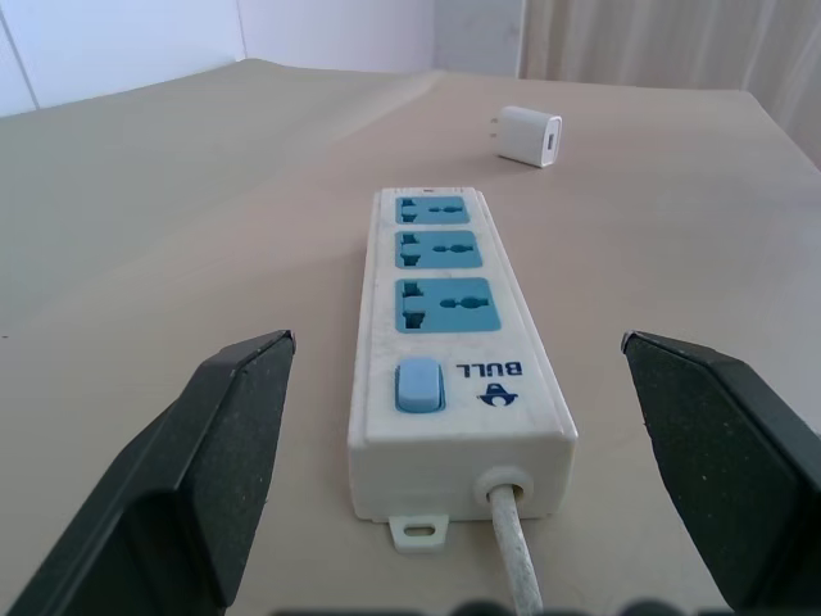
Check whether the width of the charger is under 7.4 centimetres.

Yes.

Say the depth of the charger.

37.9 centimetres.

